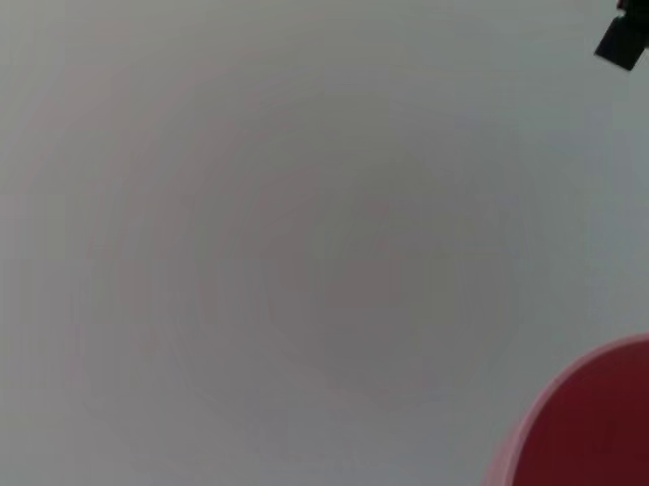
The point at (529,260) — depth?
Around 44.7 cm.
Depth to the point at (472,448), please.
Approximately 39.1 cm.
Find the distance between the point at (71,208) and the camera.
Depth: 41.9 cm.
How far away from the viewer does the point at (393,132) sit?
The camera is 46.5 cm from the point at (393,132).
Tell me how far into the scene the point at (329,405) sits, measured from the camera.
About 38.8 cm from the camera.
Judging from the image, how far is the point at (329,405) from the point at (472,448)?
Around 9.4 cm, point to point.
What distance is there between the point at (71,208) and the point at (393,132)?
They're about 23.5 cm apart.
